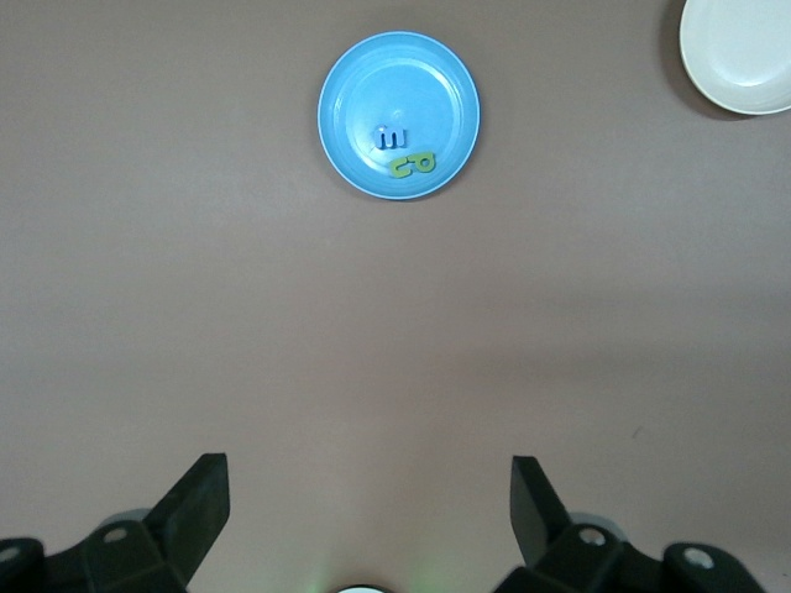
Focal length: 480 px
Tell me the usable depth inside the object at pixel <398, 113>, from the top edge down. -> 17 millimetres
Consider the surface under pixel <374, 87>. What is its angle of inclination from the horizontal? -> 4°
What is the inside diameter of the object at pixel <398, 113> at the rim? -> 185 millimetres
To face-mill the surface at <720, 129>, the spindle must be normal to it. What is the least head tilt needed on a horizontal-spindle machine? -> 90°
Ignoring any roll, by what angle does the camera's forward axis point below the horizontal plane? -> 82°
